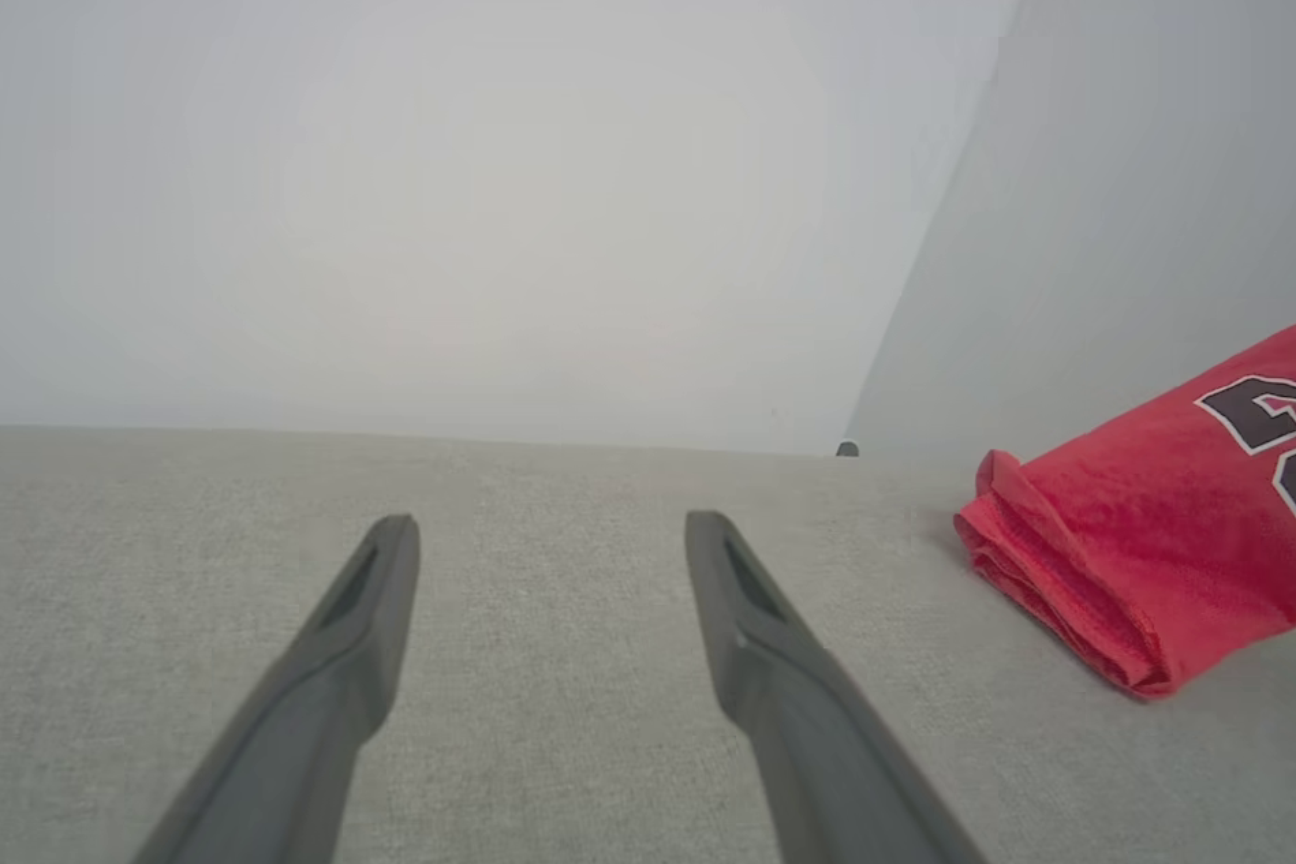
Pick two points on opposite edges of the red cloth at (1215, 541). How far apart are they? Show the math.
True span ≈ 12.4 cm
Endpoints: (1155, 400), (1257, 639)
Span in pixels = sqrt((1257 - 1155)^2 + (639 - 400)^2) = 260 px
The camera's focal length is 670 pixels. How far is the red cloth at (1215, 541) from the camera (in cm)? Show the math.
Depth = focal length * true span / span in pixels = 670 * 12.4 / 260 = 32.0 cm
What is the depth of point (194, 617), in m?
0.261
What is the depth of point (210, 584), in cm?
27.8
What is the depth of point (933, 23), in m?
0.582
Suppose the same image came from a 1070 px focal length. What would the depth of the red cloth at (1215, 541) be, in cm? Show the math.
Depth = focal length * true span / span in pixels = 1070 * 12.4 / 260 = 51.0 cm
